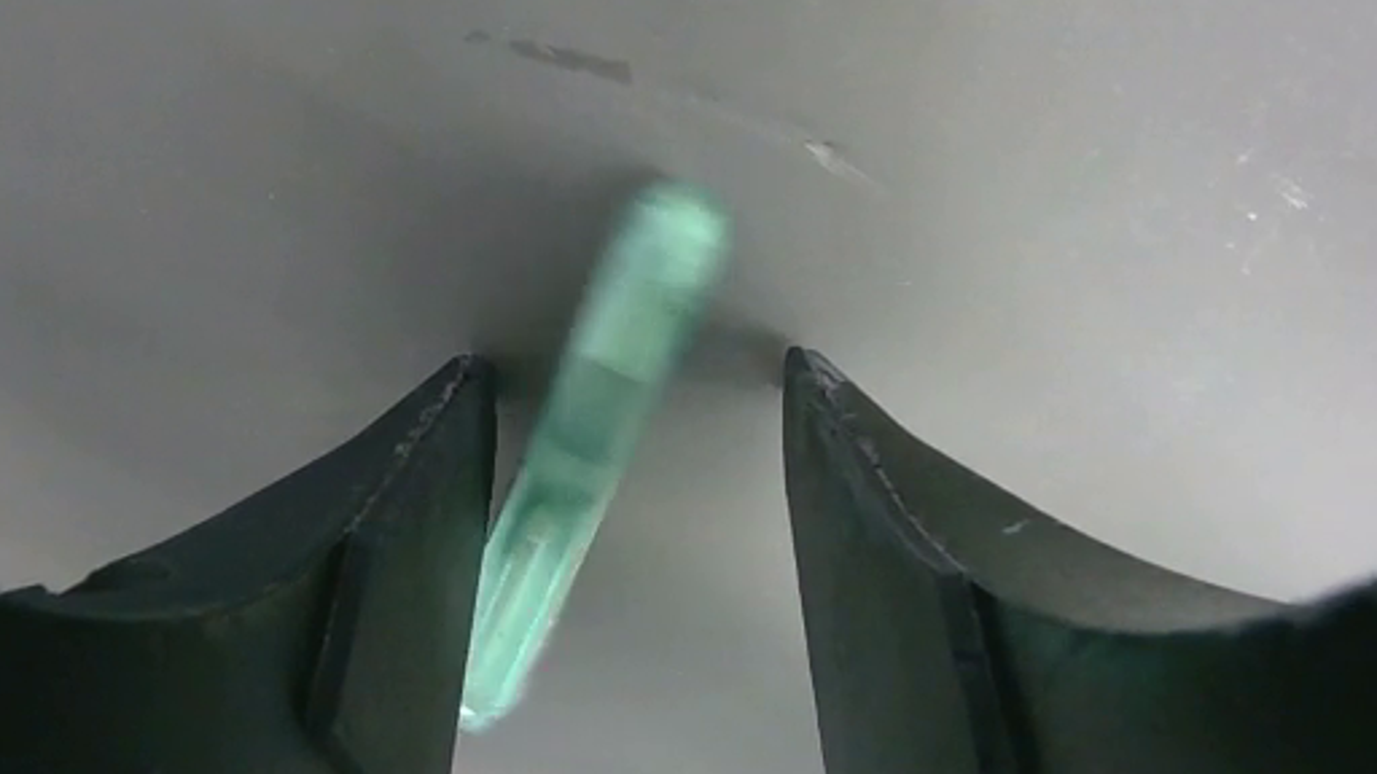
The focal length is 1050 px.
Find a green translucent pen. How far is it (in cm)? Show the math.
Location: (601, 404)
Opposite edges: (531, 437), (619, 477)
Apparent span = √((619 - 531)² + (477 - 437)²) = 97 px
Physical span ≈ 1.5 cm
Distance from the camera = focal length × physical span / apparent span = 1050 × 1.5 / 97 = 16.2 cm
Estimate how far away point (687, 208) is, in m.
0.139
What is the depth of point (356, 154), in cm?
13.4
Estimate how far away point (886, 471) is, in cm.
9.8
